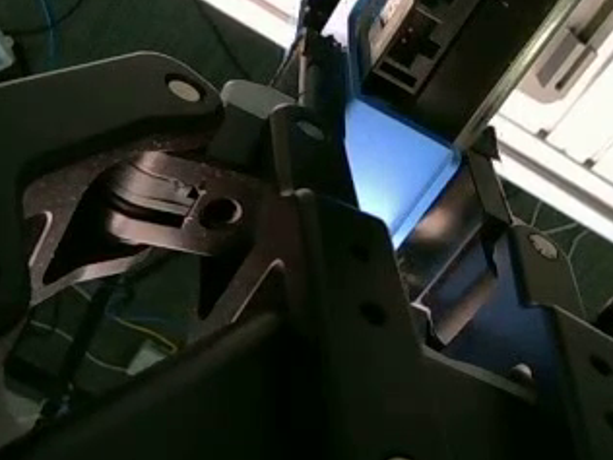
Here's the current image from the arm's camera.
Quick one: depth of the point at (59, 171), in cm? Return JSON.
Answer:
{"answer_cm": 8.8}
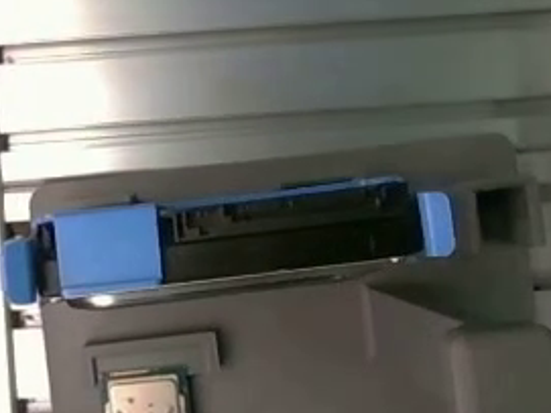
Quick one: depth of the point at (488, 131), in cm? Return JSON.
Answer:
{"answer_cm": 37.6}
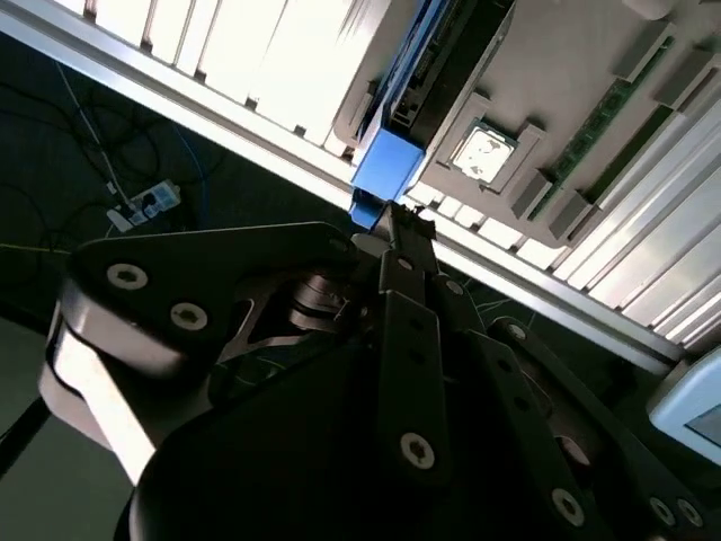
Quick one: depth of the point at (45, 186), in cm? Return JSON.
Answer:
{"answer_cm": 126.9}
